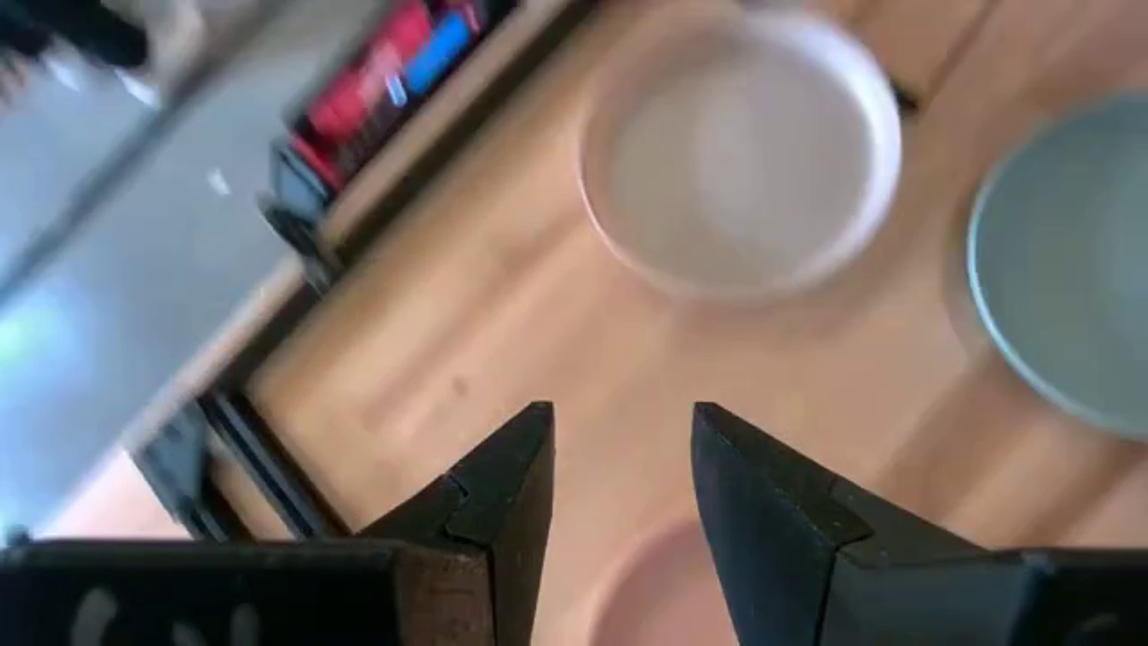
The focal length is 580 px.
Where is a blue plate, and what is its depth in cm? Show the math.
Position in the image: (1059, 230)
Opposite edges: (1057, 124), (1057, 404)
Apparent span = 404 - 124 = 280 px
True span: about 15.3 cm
Depth = focal length * true span / apparent span = 580 * 15.3 / 280 = 31.7 cm
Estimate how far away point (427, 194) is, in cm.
40.3
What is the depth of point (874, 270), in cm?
33.6
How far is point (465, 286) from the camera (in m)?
0.387
